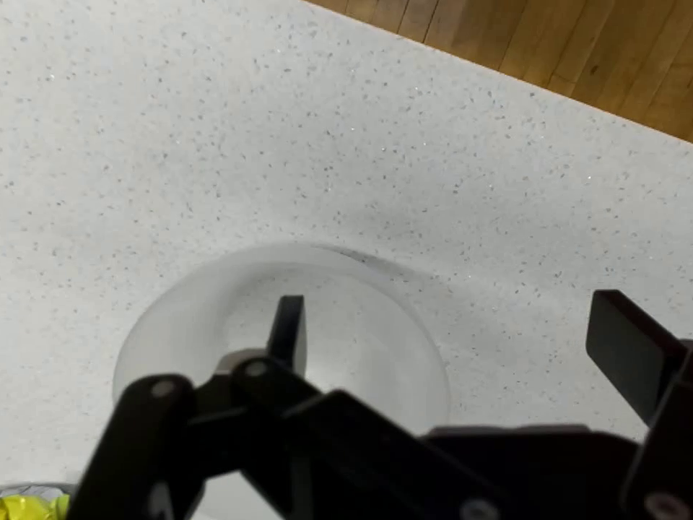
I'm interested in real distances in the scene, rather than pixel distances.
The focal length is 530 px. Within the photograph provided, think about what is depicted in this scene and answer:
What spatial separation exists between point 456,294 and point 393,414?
0.383 feet

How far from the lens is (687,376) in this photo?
103 millimetres

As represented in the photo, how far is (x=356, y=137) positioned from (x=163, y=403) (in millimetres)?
263

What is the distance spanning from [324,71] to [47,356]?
0.297 m

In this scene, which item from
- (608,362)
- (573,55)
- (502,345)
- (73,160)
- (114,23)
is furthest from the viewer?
(573,55)

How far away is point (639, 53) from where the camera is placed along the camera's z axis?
1154 mm

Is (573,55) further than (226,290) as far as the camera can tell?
Yes

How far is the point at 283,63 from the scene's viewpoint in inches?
12.58

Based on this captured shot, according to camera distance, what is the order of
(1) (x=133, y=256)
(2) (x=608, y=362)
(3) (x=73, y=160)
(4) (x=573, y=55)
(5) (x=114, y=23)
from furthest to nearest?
1. (4) (x=573, y=55)
2. (1) (x=133, y=256)
3. (3) (x=73, y=160)
4. (5) (x=114, y=23)
5. (2) (x=608, y=362)

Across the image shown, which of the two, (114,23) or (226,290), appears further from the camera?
(226,290)

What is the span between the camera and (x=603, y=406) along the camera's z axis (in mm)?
428

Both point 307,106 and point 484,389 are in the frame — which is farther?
point 484,389

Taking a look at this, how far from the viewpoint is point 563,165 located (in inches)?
13.66

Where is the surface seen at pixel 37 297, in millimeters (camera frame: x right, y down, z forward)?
(-223, 27, 382)

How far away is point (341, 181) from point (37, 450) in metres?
0.340

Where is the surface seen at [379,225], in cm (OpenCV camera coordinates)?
(2.3, -2.4, 36.3)

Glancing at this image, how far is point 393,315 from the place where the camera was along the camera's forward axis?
39.1 cm

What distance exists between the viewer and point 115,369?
16.07 inches

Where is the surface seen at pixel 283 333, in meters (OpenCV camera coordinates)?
(-0.016, 0.019, 0.136)

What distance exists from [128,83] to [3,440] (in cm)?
31.6

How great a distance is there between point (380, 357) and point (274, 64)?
0.731 ft

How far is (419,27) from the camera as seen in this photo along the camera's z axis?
111.8cm

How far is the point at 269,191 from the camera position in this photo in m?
0.352
